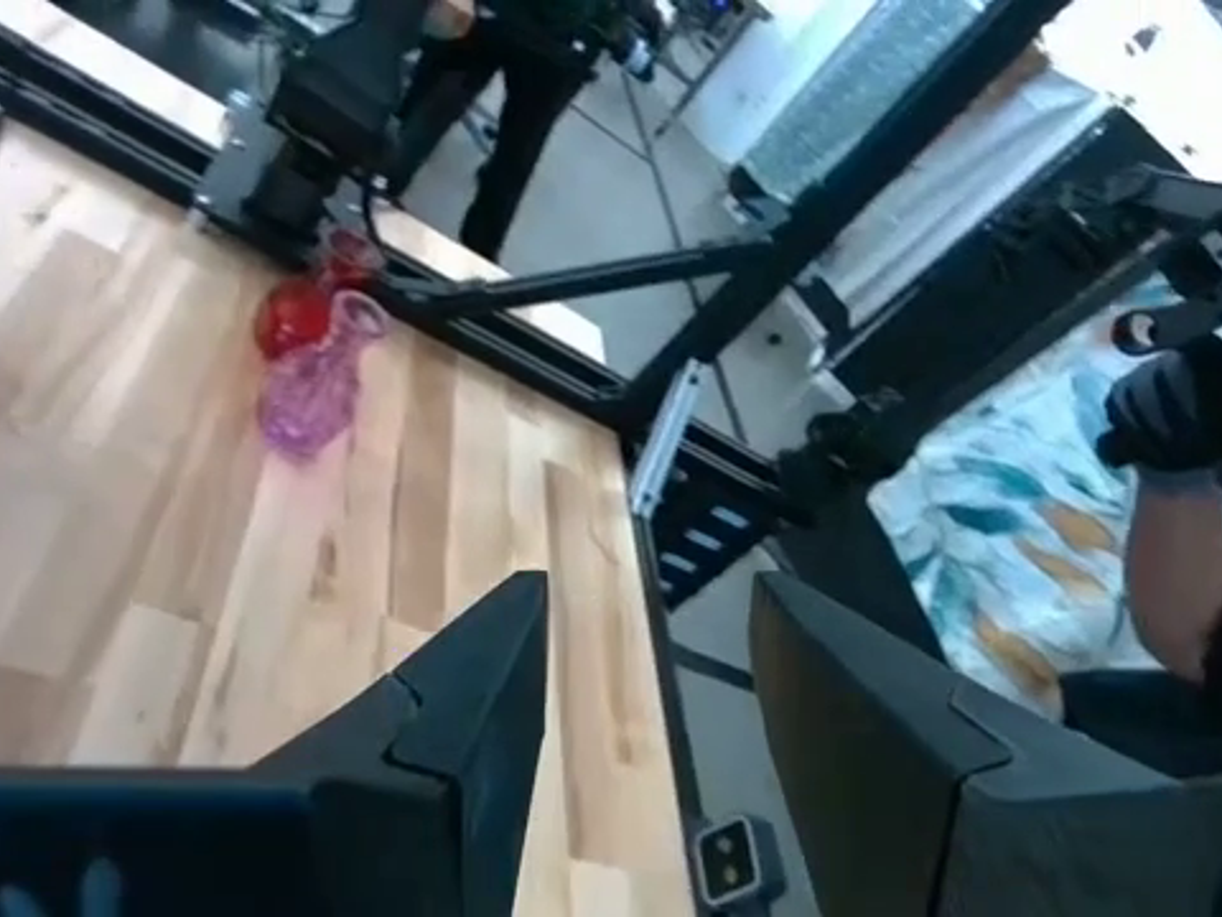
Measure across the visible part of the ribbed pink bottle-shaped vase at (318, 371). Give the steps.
Actual size ≈ 5.1 cm
Opposite edges: (280, 357), (358, 387)
Size in the image = √((358 − 280)² + (387 − 357)²) = 84 px
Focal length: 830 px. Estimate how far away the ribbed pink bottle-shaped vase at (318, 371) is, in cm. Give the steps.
Distance = focal length × actual size / size in the image = 830 × 5.1 / 84 = 50.4 cm
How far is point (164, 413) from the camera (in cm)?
49.4
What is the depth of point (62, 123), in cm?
58.5
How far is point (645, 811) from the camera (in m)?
0.534
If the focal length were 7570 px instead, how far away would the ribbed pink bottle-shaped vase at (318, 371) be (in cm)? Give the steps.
Distance = focal length × actual size / size in the image = 7570 × 5.1 / 84 = 459.6 cm
